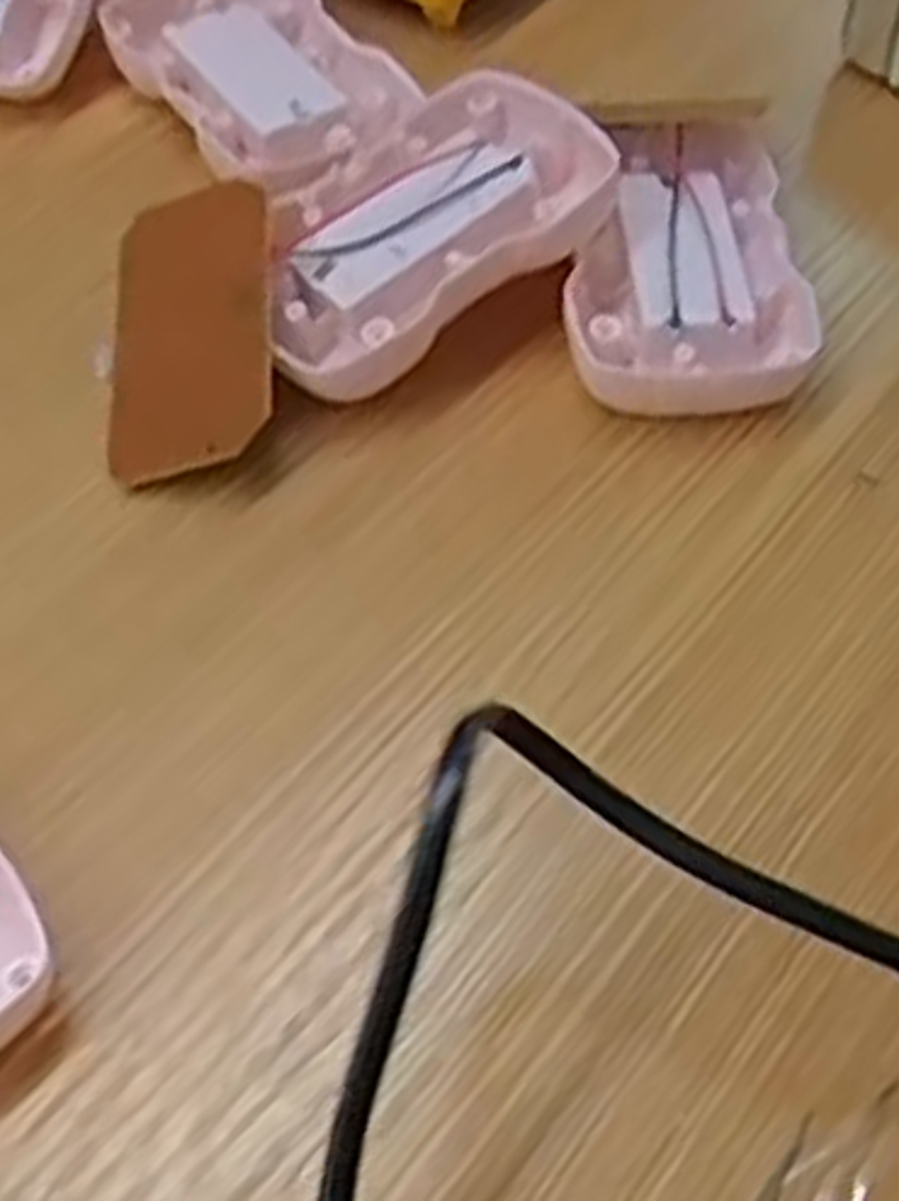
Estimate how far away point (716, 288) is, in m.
0.36
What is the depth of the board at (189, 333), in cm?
33.9
